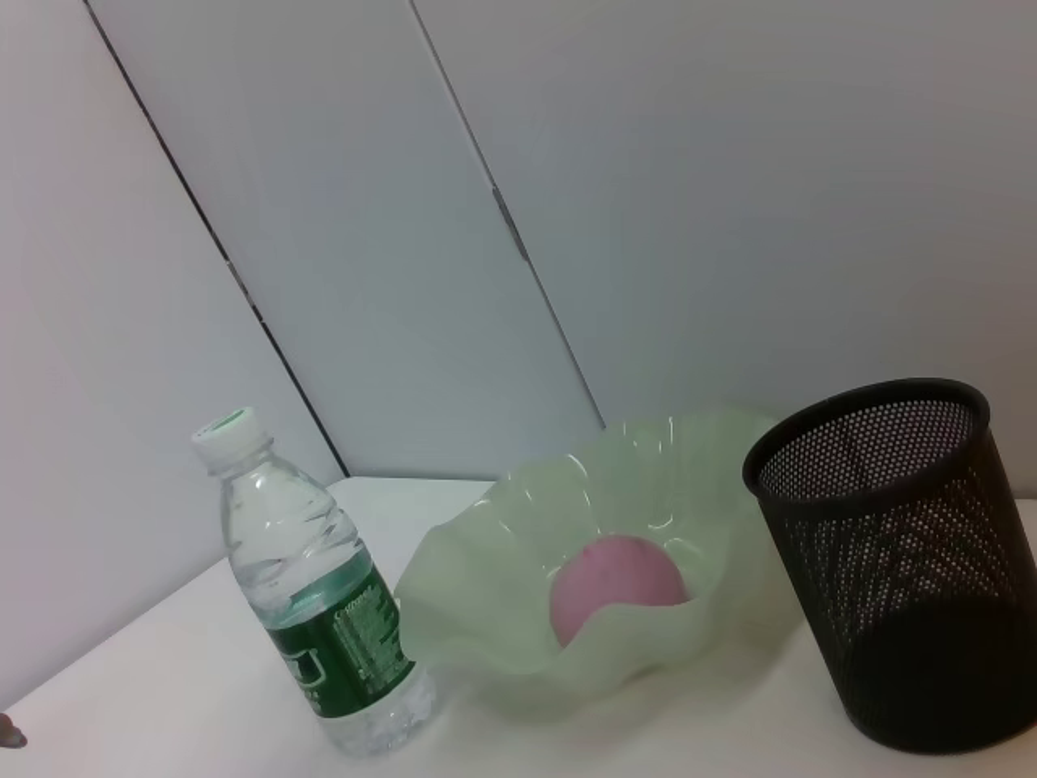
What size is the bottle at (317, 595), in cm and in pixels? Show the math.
Physical span ≈ 17.8 cm
Edge pixels: (222, 419), (398, 744)
Span in the image = √((398 − 222)² + (744 − 419)²) = 370 px
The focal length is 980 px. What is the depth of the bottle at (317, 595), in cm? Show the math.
Distance from the camera = focal length × physical span / span in the image = 980 × 17.8 / 370 = 47.1 cm
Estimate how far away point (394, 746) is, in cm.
47.7
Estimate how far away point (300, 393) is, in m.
0.927
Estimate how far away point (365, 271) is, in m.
0.735
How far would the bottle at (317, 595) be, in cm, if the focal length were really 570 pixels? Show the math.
Distance from the camera = focal length × physical span / span in the image = 570 × 17.8 / 370 = 27.4 cm
